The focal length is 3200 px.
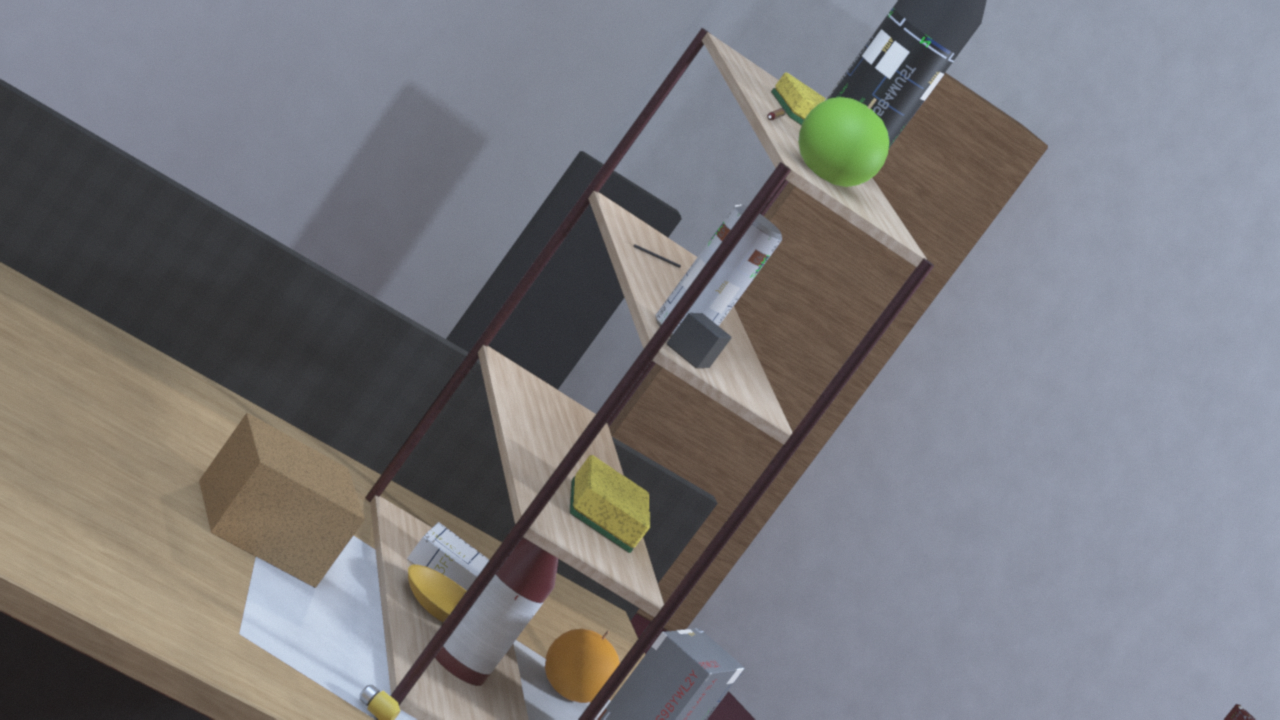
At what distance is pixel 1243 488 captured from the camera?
590.1 centimetres

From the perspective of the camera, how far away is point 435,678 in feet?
9.951

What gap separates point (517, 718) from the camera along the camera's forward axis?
10.106ft

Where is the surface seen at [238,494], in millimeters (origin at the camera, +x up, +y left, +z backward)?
(-126, 377, -3010)

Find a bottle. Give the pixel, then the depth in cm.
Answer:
[500, 614], 305.6 cm

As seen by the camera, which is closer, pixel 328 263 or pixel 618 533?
pixel 618 533

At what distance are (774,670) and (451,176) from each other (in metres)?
1.246

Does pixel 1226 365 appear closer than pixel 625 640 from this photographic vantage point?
No

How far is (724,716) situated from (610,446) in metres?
3.043

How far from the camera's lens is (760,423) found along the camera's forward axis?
2884 millimetres

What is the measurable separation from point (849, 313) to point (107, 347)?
126.21 inches

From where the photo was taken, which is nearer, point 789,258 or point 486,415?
point 486,415

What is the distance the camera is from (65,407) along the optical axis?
10.057 ft

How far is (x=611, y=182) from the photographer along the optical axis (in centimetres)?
586.2

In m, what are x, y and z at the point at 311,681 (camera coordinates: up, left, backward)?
(-0.287, 0.293, -2.859)

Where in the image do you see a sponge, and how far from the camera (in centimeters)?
(609,503), 301.0 centimeters

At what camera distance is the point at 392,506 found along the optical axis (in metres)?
3.399

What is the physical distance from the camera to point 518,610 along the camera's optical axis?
10.030 feet

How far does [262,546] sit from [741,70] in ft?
2.193
